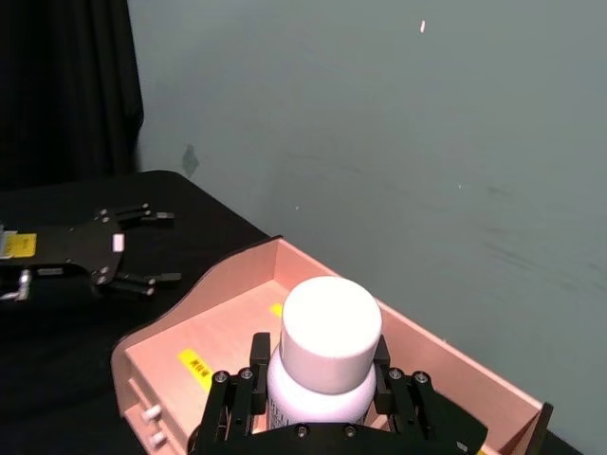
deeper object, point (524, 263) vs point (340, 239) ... point (340, 239)
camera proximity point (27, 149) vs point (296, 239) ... point (296, 239)
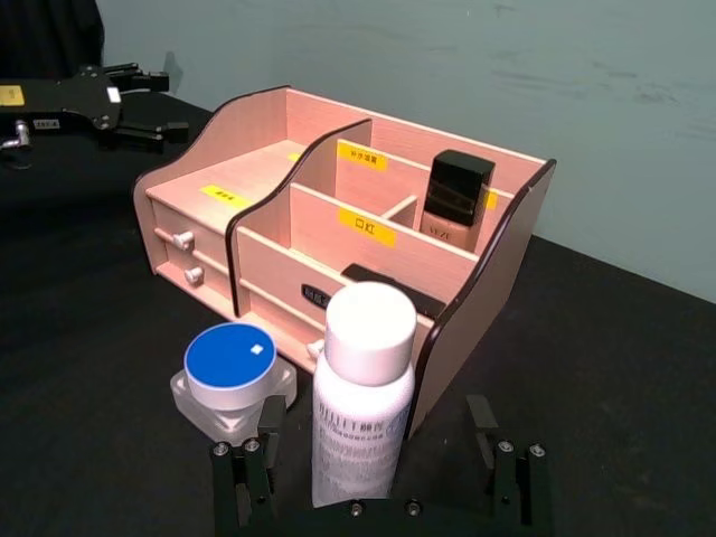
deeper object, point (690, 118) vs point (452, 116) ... point (452, 116)
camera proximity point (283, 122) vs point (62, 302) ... point (62, 302)
